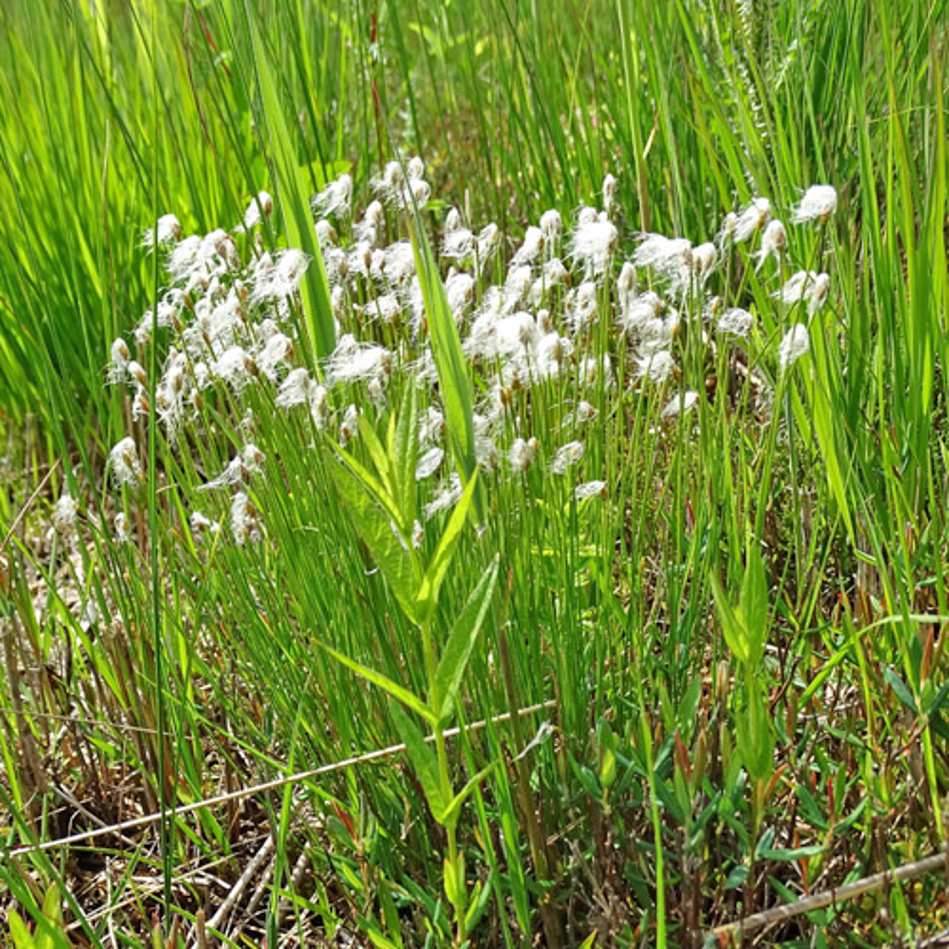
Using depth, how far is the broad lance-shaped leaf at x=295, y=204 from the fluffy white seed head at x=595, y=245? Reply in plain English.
Best guess: 110 millimeters.
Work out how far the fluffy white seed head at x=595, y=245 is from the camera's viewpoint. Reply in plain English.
620 millimeters or so.
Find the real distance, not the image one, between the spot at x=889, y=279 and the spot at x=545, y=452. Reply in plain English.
Estimated: 151 millimeters.
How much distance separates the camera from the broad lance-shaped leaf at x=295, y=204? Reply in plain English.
Looks like 589 millimeters.
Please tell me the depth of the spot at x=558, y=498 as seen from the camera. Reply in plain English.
Somewhere near 624 millimeters.
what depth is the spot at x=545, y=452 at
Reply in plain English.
I'd say 630 millimeters.
